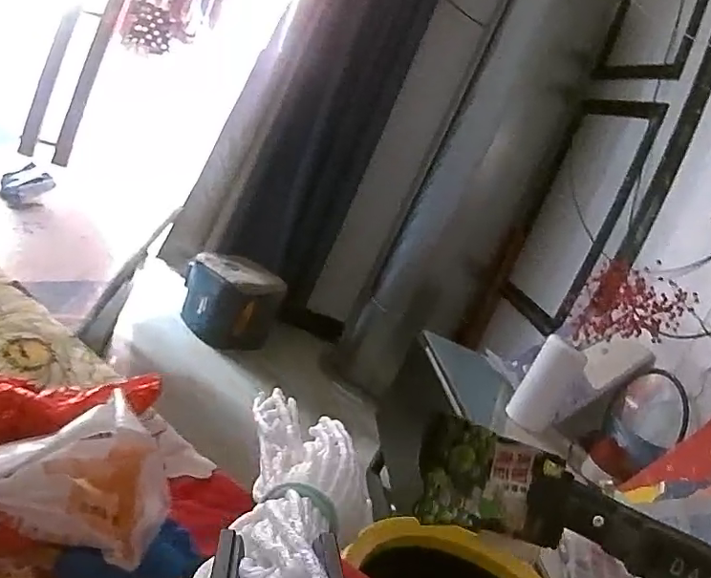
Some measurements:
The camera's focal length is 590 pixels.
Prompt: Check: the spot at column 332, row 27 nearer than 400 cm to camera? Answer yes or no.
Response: Yes.

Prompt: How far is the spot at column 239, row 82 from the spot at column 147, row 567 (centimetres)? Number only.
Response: 215.7

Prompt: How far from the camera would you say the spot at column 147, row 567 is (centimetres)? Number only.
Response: 22.4

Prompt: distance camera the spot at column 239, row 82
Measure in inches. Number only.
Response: 84.3

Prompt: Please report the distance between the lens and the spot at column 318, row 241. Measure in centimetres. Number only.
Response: 223.4

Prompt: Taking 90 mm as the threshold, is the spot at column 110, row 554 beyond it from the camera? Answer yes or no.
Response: Yes.

